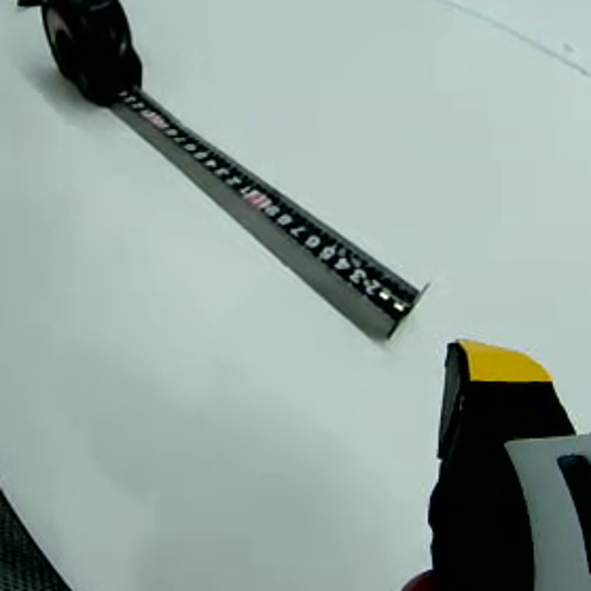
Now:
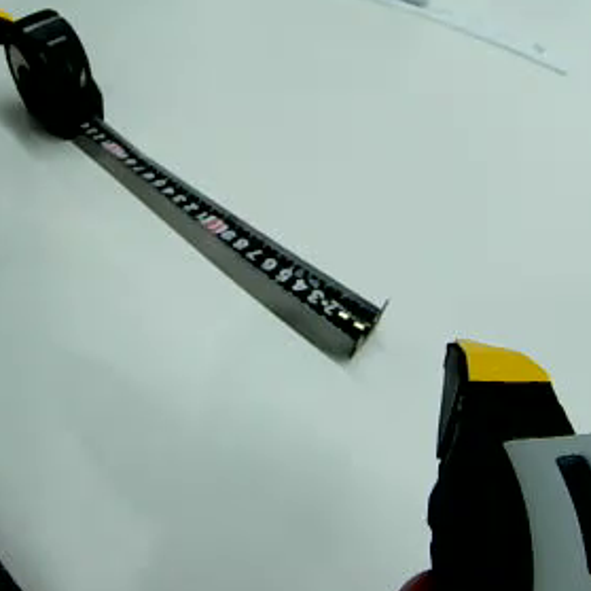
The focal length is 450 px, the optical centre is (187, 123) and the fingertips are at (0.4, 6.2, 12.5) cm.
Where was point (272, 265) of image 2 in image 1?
[315, 243]
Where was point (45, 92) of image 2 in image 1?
[82, 58]
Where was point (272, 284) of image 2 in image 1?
[315, 262]
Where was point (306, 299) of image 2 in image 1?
[348, 278]
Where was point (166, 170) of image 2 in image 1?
[207, 142]
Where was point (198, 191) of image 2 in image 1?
[240, 165]
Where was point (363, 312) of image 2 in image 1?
[403, 293]
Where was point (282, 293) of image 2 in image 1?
[325, 271]
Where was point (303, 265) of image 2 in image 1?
[346, 244]
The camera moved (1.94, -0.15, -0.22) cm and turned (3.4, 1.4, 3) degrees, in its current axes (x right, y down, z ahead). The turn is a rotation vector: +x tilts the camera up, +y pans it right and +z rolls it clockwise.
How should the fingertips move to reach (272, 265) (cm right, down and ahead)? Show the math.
Match in image 1: (315, 243)
Lens distortion: too large to triangulate
Depth by eye ≈ 21.3 cm
Right of the camera ≈ 4.2 cm
Down from the camera ≈ 7.1 cm
From the fingertips = (right, down, depth) - fingertips = (4.2, 7.1, 21.3) - (0.4, 6.2, 12.5) = (3.8, 0.9, 8.8) cm
Between the fingers? no
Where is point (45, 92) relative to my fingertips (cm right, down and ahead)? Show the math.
Match in image 1: (82, 58)
Lens distortion: too large to triangulate
Depth by eye ≈ 31.6 cm
Right of the camera ≈ -10.3 cm
Down from the camera ≈ -2.3 cm
From the fingertips = (right, down, depth) - fingertips = (-10.3, -2.3, 31.6) - (0.4, 6.2, 12.5) = (-10.7, -8.5, 19.1) cm
Between the fingers? no
